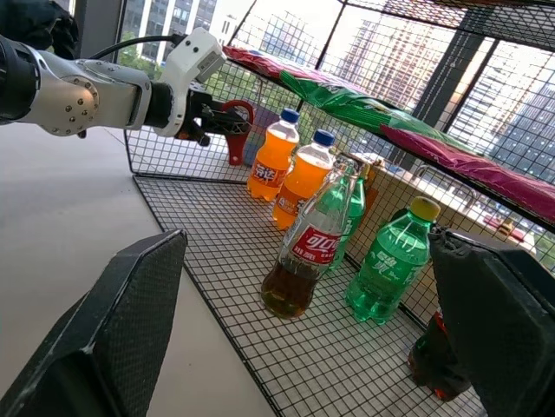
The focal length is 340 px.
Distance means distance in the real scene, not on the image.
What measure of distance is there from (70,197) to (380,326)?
1.294 ft

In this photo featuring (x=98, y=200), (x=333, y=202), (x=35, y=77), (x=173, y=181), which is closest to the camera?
(x=35, y=77)

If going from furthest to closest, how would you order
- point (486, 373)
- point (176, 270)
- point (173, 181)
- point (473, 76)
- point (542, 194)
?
point (473, 76) → point (173, 181) → point (542, 194) → point (176, 270) → point (486, 373)

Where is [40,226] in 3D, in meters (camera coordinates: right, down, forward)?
(-0.237, 0.016, 0.342)

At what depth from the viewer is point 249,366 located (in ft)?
0.95

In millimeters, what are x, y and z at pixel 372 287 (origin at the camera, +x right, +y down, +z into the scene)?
(110, 88, 393)

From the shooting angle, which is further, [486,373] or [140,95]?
[140,95]

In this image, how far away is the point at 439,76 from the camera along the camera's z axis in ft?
2.33

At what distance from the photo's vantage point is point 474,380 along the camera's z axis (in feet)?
0.26

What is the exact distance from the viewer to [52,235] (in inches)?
13.24

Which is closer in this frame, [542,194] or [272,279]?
[542,194]

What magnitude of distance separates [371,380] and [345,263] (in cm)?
19.5

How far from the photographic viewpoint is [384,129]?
27.0 cm

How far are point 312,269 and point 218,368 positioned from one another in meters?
0.13

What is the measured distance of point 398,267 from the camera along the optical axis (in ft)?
1.23

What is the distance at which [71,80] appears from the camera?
28.4 cm

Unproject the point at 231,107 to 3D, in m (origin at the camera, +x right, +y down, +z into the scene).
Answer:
(-0.054, -0.126, 0.422)

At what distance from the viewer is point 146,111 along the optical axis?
36.0 cm

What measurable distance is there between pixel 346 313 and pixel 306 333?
75 millimetres

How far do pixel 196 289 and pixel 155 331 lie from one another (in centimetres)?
27.8

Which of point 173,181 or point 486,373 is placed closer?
point 486,373

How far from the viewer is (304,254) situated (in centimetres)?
33.9

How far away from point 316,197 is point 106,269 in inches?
10.99
